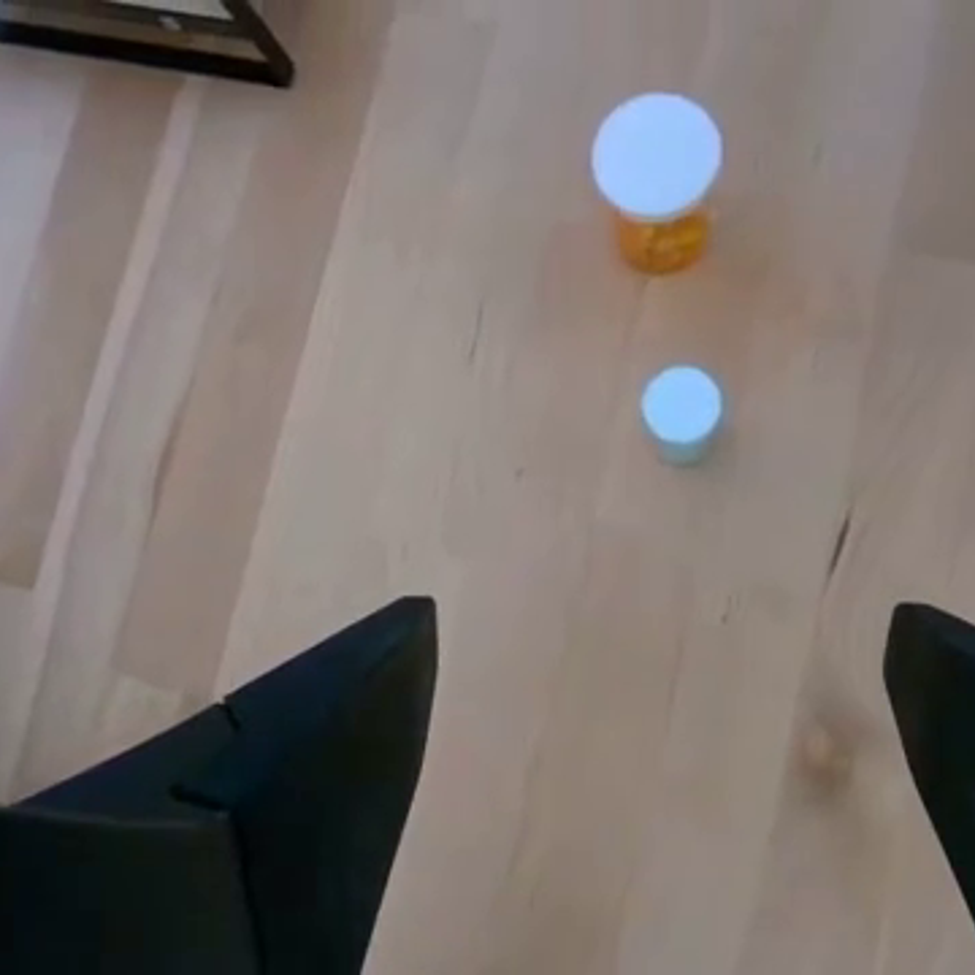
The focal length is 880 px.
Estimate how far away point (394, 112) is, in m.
0.390
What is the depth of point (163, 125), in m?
0.403
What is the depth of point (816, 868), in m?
0.333
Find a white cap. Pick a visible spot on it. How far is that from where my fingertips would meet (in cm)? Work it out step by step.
Where the fingertips would meet: pixel (665, 650), depth: about 11.0 cm
White cap: pixel (659, 139), depth: about 30.5 cm
Forward = object depth - fingertip depth = 30.5 - 11.0 = 19.5 cm
Right of the fingertips: about 1.6 cm
Down from the fingertips: about -14.4 cm
Straight-line distance = sqrt(forward^2 + right^2 + down^2) = sqrt(19.5^2 + 1.6^2 + (-14.4)^2) = 24.3 cm
